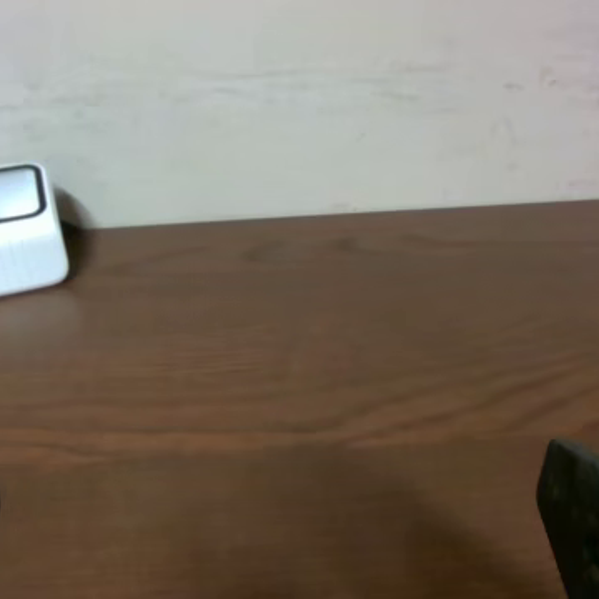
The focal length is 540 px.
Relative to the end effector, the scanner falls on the left.
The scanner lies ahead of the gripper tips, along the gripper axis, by 14.5 inches.
